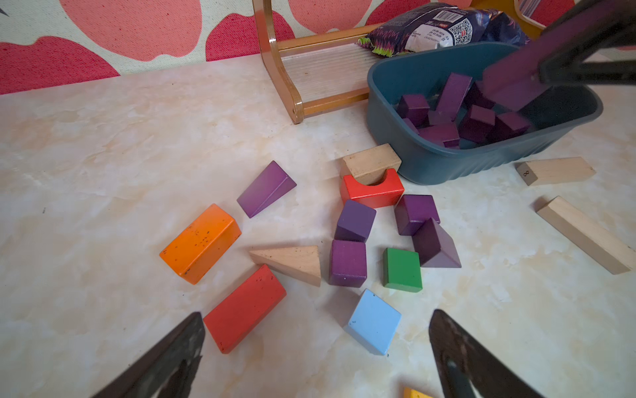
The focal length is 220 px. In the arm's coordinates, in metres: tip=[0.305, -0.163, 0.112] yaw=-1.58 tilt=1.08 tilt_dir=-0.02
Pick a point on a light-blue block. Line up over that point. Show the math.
Light-blue block: pixel (373, 322)
Going straight down, the gripper lands at: (311, 339)
Gap right in the image ~ 0.044 m
Gap up in the image ~ 0.007 m
Image right, in the arm's axes = (cos(yaw), sin(yaw)) = (cos(-1.58), sin(-1.58)) = (-0.009, -1.000)
Image up, in the arm's axes = (-sin(yaw), cos(yaw)) = (1.000, -0.009)
Move = gap right * image right + gap up * image up = 0.044 * (-0.009, -1.000) + 0.007 * (1.000, -0.009) = (0.007, -0.044) m
Target = tip + move = (0.305, -0.163) + (0.007, -0.044) = (0.312, -0.207) m
Distance to move = sqrt(0.007**2 + (-0.044)**2) = 0.045 m
Lined up to begin with (within 0.02 m)? 0.045 >= 0.02, so no
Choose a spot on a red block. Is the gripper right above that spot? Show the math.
Red block: pixel (244, 306)
Going straight down, the gripper lands at: (311, 339)
Gap right in the image ~ -0.053 m
Gap up in the image ~ 0.020 m
Image right, in the arm's axes = (cos(yaw), sin(yaw)) = (cos(-1.58), sin(-1.58)) = (-0.009, -1.000)
Image up, in the arm's axes = (-sin(yaw), cos(yaw)) = (1.000, -0.009)
Move = gap right * image right + gap up * image up = -0.053 * (-0.009, -1.000) + 0.020 * (1.000, -0.009) = (0.020, 0.053) m
Target = tip + move = (0.305, -0.163) + (0.020, 0.053) = (0.325, -0.110) m
Distance to move = sqrt(0.020**2 + 0.053**2) = 0.057 m
Lined up (within 0.02 m)? 0.057 >= 0.02, so no
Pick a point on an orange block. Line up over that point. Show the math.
Orange block: pixel (201, 243)
Going straight down, the gripper lands at: (311, 339)
Gap right in the image ~ -0.095 m
Gap up in the image ~ 0.063 m
Image right, in the arm's axes = (cos(yaw), sin(yaw)) = (cos(-1.58), sin(-1.58)) = (-0.009, -1.000)
Image up, in the arm's axes = (-sin(yaw), cos(yaw)) = (1.000, -0.009)
Move = gap right * image right + gap up * image up = -0.095 * (-0.009, -1.000) + 0.063 * (1.000, -0.009) = (0.064, 0.094) m
Target = tip + move = (0.305, -0.163) + (0.064, 0.094) = (0.369, -0.069) m
Distance to move = sqrt(0.064**2 + 0.094**2) = 0.114 m
Lined up to begin with (within 0.02 m)? 0.114 >= 0.02, so no
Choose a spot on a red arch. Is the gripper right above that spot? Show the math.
Red arch: pixel (372, 191)
Going straight down, the gripper lands at: (311, 339)
Gap right in the image ~ 0.060 m
Gap up in the image ~ 0.117 m
Image right, in the arm's axes = (cos(yaw), sin(yaw)) = (cos(-1.58), sin(-1.58)) = (-0.009, -1.000)
Image up, in the arm's axes = (-sin(yaw), cos(yaw)) = (1.000, -0.009)
Move = gap right * image right + gap up * image up = 0.060 * (-0.009, -1.000) + 0.117 * (1.000, -0.009) = (0.116, -0.061) m
Target = tip + move = (0.305, -0.163) + (0.116, -0.061) = (0.421, -0.224) m
Distance to move = sqrt(0.116**2 + (-0.061)**2) = 0.131 m
Lined up (within 0.02 m)? 0.131 >= 0.02, so no
